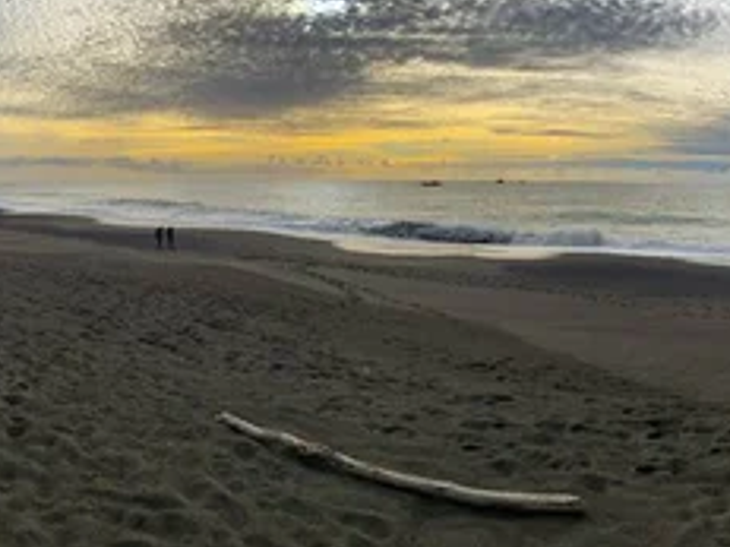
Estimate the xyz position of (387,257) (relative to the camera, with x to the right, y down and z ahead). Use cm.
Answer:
(76, -49, 3050)

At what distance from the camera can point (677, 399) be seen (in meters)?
10.3

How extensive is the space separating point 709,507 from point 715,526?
366 mm

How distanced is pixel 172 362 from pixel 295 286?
860 centimetres

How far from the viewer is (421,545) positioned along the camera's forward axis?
6262mm

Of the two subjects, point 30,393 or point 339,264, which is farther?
point 339,264

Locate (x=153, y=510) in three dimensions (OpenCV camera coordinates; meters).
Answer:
(-1.25, 1.45, 6.35)

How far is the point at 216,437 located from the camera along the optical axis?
8.08 meters

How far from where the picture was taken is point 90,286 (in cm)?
1737

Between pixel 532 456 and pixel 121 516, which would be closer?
pixel 121 516

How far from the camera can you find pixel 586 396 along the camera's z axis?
34.5 feet

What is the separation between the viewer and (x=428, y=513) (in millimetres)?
6761

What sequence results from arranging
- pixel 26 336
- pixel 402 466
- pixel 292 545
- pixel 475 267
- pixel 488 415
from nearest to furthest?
pixel 292 545 → pixel 402 466 → pixel 488 415 → pixel 26 336 → pixel 475 267

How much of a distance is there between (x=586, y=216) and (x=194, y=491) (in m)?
58.3

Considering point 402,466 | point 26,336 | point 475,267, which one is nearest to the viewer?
point 402,466

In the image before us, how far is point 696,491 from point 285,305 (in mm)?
10524

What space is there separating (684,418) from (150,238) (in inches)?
1326

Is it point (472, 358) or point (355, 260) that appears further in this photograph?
point (355, 260)

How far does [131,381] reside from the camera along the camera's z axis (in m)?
10.0

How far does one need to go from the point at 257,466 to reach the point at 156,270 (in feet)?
46.9

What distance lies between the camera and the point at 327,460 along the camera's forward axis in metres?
7.64

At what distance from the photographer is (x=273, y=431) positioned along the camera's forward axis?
8286 millimetres

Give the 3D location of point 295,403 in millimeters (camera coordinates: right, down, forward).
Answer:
(-634, 1262, 9805)
